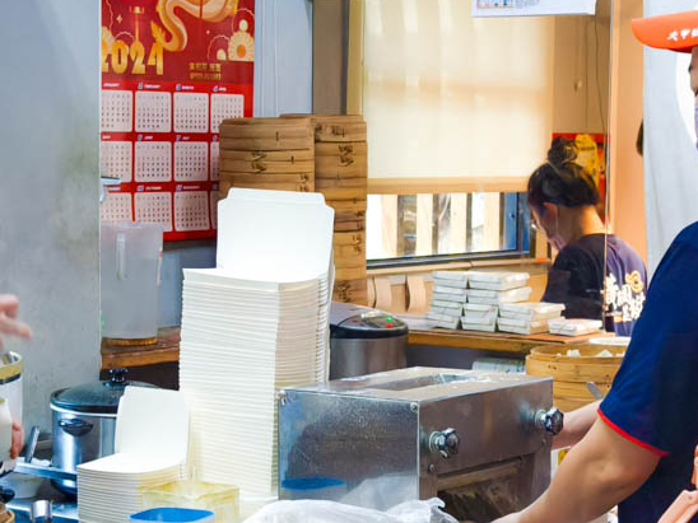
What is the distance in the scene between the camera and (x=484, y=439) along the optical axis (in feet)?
9.71

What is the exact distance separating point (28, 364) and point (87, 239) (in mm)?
442

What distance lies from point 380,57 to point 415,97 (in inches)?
12.8

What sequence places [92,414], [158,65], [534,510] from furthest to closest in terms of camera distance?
1. [158,65]
2. [92,414]
3. [534,510]

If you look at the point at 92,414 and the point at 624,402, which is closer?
the point at 624,402

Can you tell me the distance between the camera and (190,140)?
598cm

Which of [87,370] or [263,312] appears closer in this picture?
[263,312]

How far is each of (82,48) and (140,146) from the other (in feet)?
2.97

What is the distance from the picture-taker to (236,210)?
3.17 meters

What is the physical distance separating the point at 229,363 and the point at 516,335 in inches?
114

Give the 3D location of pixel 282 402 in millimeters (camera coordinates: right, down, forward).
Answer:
(-129, 273, 2975)

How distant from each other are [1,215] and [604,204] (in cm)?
259

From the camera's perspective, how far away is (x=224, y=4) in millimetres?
6143

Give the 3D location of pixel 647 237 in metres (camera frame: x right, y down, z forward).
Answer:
(1.12, -0.09, 5.81)

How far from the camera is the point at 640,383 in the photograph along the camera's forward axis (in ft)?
7.81

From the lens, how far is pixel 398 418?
9.26 feet

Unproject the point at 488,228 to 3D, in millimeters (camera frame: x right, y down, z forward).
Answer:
(703, -166, 7814)

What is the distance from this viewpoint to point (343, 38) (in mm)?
6688

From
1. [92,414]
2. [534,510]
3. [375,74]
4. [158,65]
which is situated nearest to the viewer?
[534,510]

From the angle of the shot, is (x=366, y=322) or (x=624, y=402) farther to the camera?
(x=366, y=322)

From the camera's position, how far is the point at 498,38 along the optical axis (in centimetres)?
770

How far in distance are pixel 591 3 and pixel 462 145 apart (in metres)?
1.87

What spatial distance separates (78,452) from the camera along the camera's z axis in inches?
137
